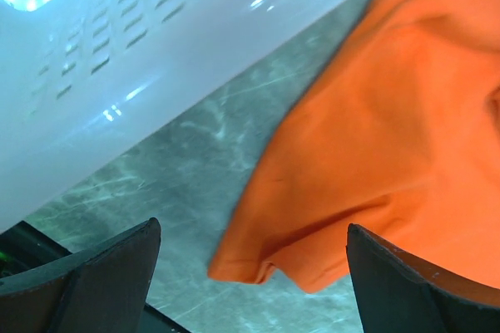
the orange fabric at (405, 144) fingertip range - 12.2 centimeters
the white basket at (196, 35) left/right from fingers - left: 0.7 centimeters
